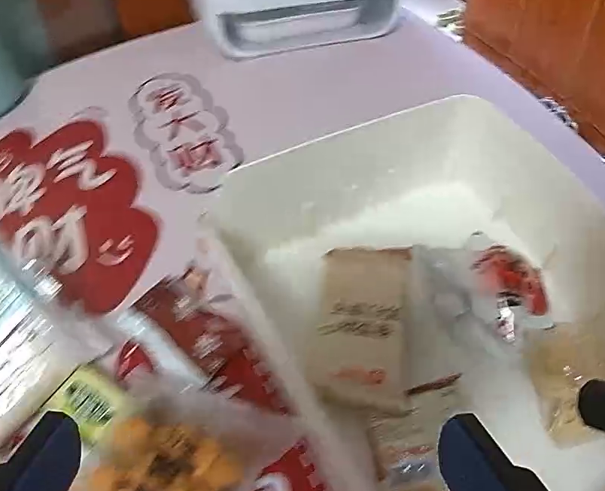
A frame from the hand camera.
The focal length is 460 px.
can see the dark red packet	1
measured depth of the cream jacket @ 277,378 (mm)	Cream jacket not found
